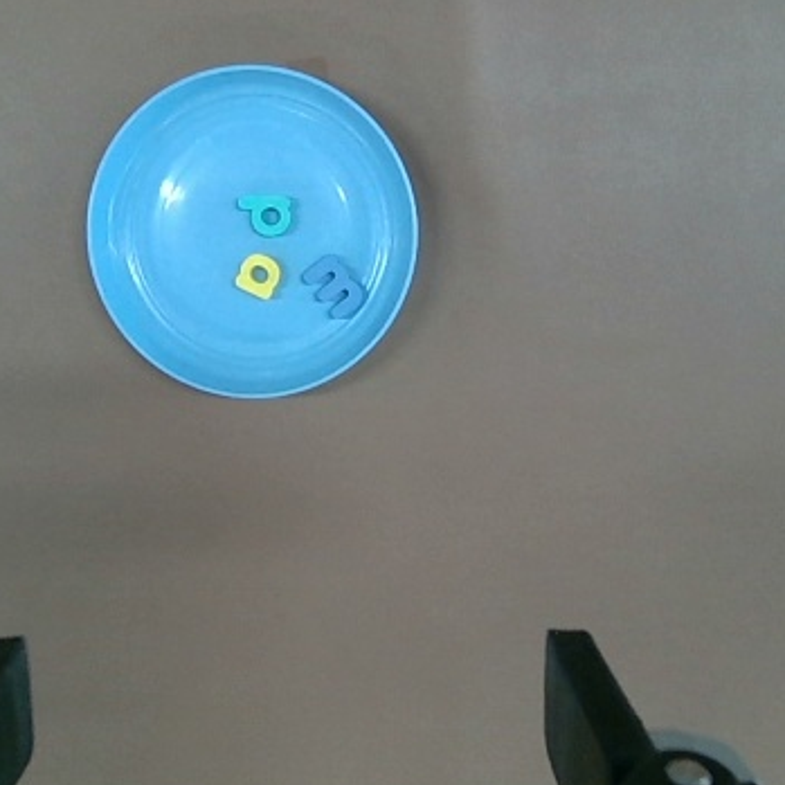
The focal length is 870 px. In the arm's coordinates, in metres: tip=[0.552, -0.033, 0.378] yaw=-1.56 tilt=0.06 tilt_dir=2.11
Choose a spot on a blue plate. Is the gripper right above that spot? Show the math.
Blue plate: pixel (228, 136)
Where the gripper would land: (360, 353)
Gap right in the picture: about -0.078 m
Gap up in the picture: about 0.131 m
Picture right, in the arm's axes = (cos(yaw), sin(yaw)) = (cos(-1.56), sin(-1.56)) = (0.011, -1.000)
Picture up, in the arm's axes = (-sin(yaw), cos(yaw)) = (1.000, 0.011)
Move = gap right * picture right + gap up * picture up = -0.078 * (0.011, -1.000) + 0.131 * (1.000, 0.011) = (0.130, 0.079) m
New position = tip + move = (0.552, -0.033) + (0.130, 0.079) = (0.682, 0.046) m
Length of the move = sqrt(0.130^2 + 0.079^2) = 0.152 m
Lined up (within 0.02 m)? 0.152 >= 0.02, so no
